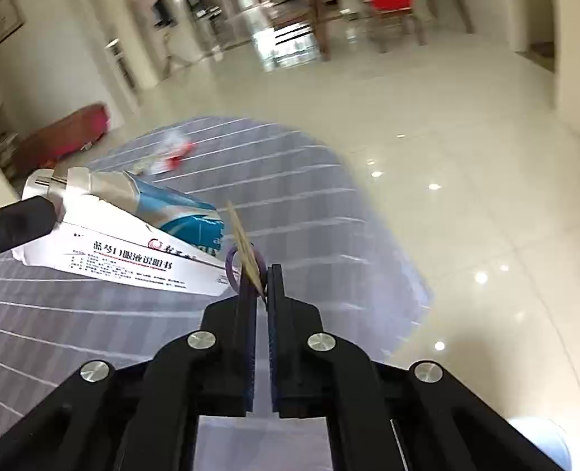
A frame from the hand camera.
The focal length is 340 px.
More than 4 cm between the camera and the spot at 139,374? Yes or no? yes
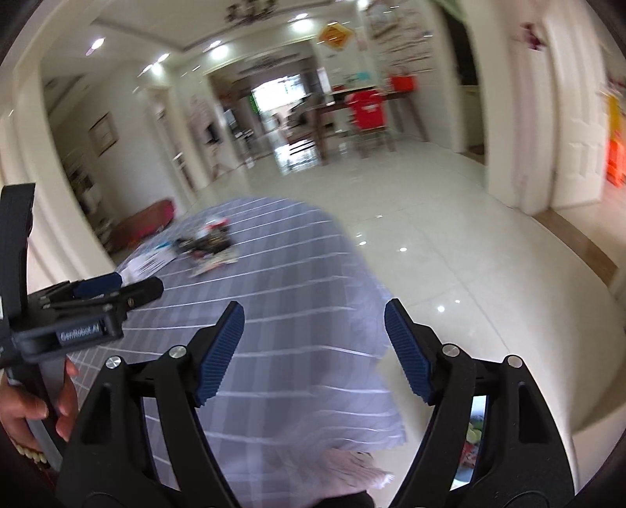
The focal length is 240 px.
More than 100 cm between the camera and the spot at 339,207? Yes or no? yes
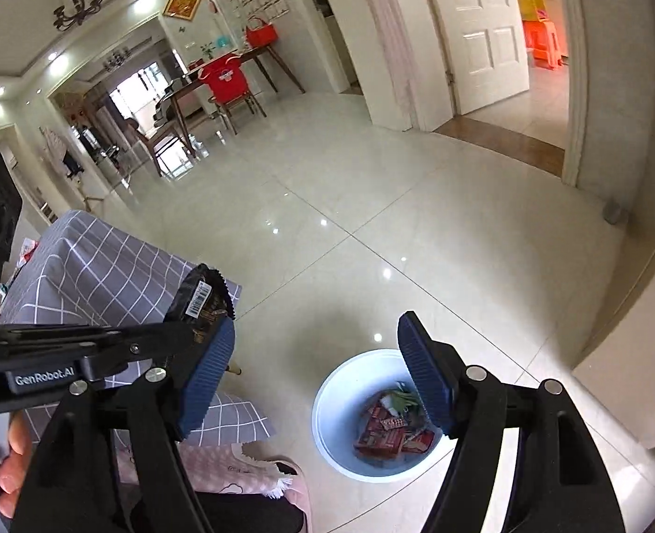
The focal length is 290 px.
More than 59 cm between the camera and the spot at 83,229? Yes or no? no
